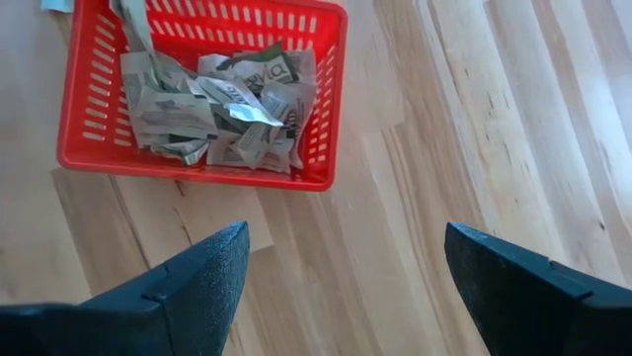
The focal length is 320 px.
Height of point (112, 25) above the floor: 3.7 cm
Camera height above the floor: 24.2 cm
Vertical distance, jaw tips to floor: 13.4 cm
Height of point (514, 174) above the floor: 0.0 cm
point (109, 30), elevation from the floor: 3.9 cm
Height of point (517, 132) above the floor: 0.0 cm
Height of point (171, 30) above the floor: 1.8 cm
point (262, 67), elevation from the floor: 1.6 cm
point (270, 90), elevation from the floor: 2.3 cm
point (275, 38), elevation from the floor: 1.9 cm
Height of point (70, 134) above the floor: 6.0 cm
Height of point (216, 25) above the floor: 2.5 cm
